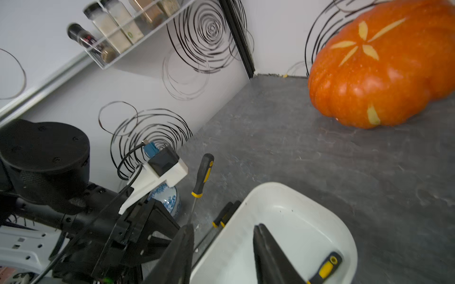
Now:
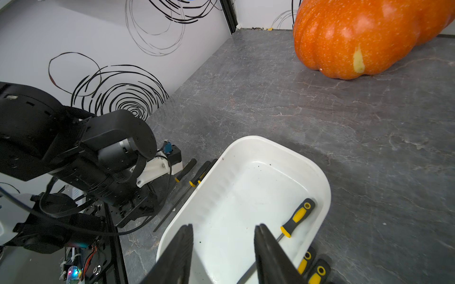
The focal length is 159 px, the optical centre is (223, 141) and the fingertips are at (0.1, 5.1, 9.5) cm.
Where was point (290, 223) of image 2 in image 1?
[317, 278]
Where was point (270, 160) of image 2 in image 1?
[292, 206]
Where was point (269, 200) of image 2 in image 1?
[293, 249]
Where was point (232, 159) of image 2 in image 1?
[255, 204]
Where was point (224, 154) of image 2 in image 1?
[247, 199]
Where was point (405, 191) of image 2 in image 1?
[441, 252]
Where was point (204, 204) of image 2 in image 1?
[227, 249]
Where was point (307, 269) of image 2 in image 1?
out of view
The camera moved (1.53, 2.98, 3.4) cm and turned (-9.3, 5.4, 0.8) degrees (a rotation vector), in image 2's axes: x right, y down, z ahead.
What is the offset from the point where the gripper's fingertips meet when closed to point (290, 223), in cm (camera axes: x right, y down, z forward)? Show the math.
In image 1: (317, 278)
Lens distortion: small
Without the rotation = (317, 278) rotated by (9.3, -5.4, -0.8) degrees = (290, 232)
Disparity in y = 232 - 223 = 9 px, too small to triangulate
Estimated depth ≈ 22.8 cm
Right of the camera ≈ 9.8 cm
Down from the camera ≈ 11.0 cm
From the fingertips = (right, down, depth) - fingertips = (9.8, 11.0, 22.8) - (0.1, 5.1, 9.5) = (9.7, 5.9, 13.3) cm
Is that point where the fingertips would close? no
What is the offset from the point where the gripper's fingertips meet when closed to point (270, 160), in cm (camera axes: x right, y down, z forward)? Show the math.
In image 1: (292, 206)
Lens distortion: small, but non-square pixels can throw off triangulation
Estimated depth ≈ 29.1 cm
Right of the camera ≈ 8.7 cm
Down from the camera ≈ 3.3 cm
From the fingertips = (right, down, depth) - fingertips = (8.7, 3.3, 29.1) - (0.1, 5.1, 9.5) = (8.6, -1.8, 19.6) cm
Is that point where the fingertips would close? no
